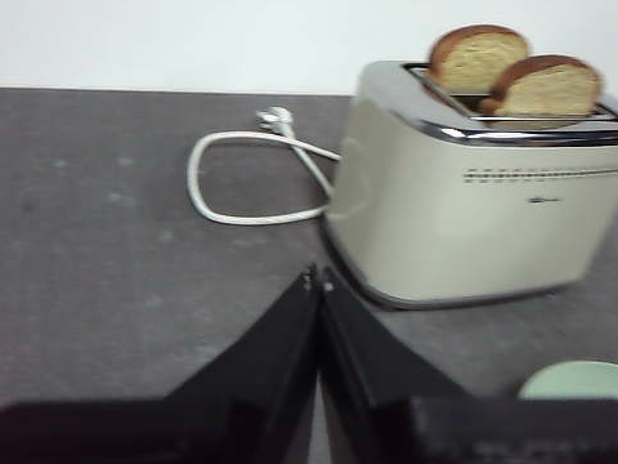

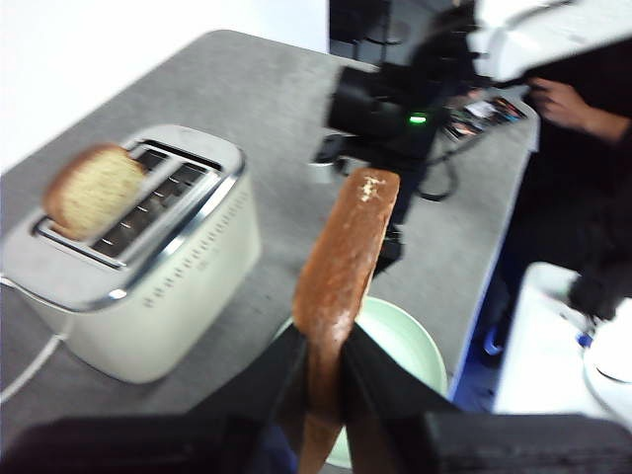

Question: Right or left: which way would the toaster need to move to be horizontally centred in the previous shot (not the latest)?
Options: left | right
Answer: left

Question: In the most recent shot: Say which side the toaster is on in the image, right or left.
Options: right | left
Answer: left

